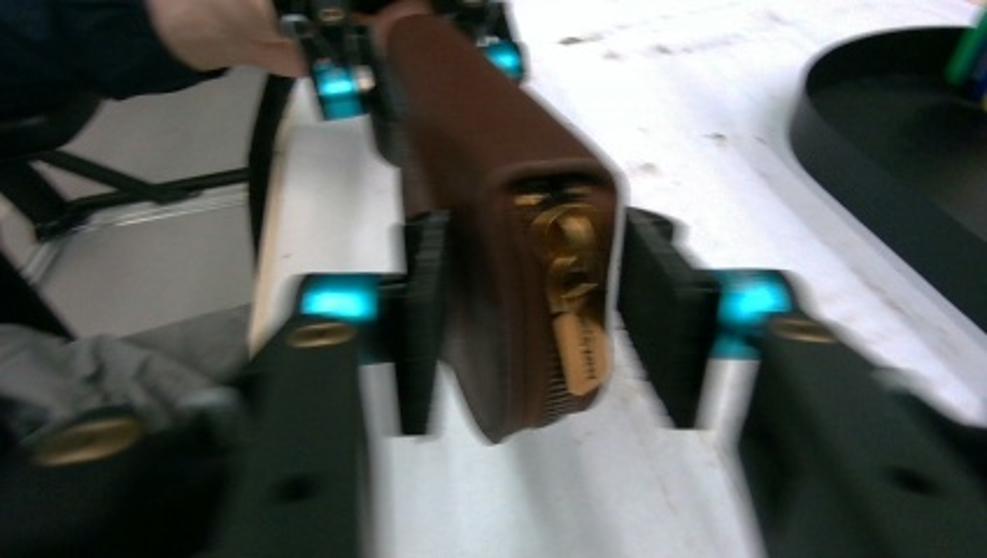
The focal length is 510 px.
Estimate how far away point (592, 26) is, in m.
0.415
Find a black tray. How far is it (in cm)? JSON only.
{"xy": [890, 131], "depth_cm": 27.7}
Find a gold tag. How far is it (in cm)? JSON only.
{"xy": [580, 338], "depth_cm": 9.7}
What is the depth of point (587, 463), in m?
0.174
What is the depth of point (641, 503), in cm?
16.3
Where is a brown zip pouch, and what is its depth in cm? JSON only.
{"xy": [499, 168], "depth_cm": 8.9}
